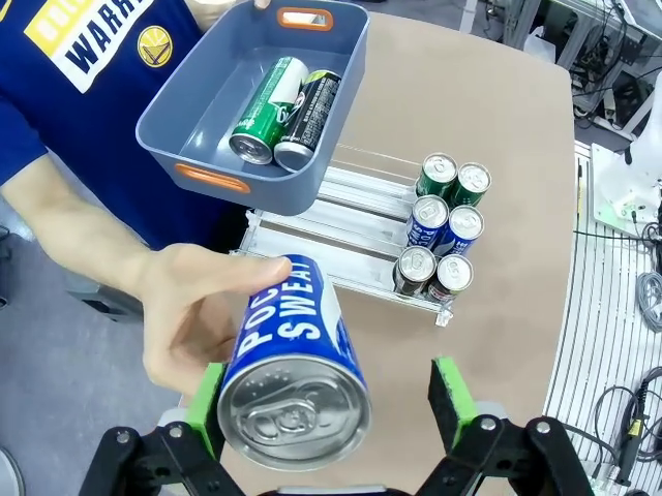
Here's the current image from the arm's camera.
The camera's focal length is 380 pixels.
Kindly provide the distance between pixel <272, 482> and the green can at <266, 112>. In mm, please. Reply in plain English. They're about 545 millimeters apart.
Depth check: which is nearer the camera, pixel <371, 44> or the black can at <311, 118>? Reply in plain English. That would be the black can at <311, 118>.
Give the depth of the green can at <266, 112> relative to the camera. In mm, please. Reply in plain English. I'd estimate 372 millimeters.
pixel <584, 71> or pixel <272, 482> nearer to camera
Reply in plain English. The nearer one is pixel <272, 482>.
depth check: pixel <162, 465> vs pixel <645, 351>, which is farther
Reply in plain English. I'd go with pixel <645, 351>.
